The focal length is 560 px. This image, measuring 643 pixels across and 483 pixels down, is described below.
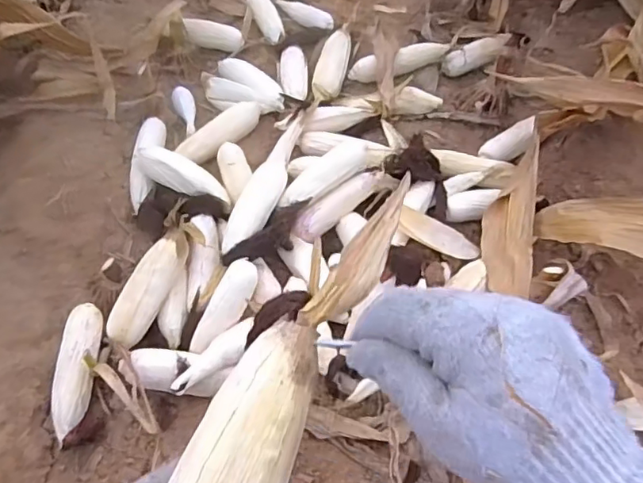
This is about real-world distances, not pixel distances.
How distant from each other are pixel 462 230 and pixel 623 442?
2.578ft

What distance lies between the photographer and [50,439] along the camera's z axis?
2.553ft

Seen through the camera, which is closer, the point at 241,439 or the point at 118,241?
the point at 241,439

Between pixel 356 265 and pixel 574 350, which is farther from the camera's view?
pixel 356 265

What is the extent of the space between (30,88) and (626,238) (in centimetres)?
116.5

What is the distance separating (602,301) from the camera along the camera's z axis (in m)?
0.948

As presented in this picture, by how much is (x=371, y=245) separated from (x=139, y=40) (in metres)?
0.991

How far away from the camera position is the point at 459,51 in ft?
4.074

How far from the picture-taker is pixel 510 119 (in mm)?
1216

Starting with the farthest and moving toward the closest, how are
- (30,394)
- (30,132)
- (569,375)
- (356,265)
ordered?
(30,132) → (30,394) → (356,265) → (569,375)

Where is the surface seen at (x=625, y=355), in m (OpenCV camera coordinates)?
(0.470, 0.178, 0.898)

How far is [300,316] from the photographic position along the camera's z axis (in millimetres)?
318

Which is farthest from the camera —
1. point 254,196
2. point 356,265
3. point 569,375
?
point 254,196

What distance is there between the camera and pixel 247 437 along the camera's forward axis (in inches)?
10.84

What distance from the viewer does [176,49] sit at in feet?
3.997

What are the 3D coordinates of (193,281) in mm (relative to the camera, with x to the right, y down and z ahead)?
(-207, 65, 897)

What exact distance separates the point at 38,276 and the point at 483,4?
110.1 cm

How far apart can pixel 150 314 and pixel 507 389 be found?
0.693 m

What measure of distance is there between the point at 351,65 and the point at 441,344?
3.486 ft

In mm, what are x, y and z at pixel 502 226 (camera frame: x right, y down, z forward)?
(300, -24, 957)

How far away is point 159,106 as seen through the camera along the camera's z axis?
1.104m

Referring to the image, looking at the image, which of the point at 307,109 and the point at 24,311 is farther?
the point at 307,109

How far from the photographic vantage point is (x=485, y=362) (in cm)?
26.1
